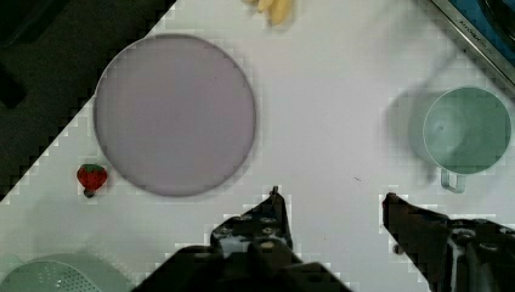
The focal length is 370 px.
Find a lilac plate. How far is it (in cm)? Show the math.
Position in the image: (175, 113)
Edge pixels: (174, 34), (174, 196)
Apparent size = 196 - 34 = 162 px
Actual size: about 22.0 cm
Depth = focal length * actual size / apparent size = 370 * 22.0 / 162 = 50.2 cm
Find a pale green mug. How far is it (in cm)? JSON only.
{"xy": [465, 129], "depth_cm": 52.7}
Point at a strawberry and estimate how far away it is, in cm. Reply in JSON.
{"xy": [91, 178], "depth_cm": 51.9}
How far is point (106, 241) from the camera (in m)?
0.522
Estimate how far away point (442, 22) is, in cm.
54.1
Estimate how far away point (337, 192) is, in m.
0.531
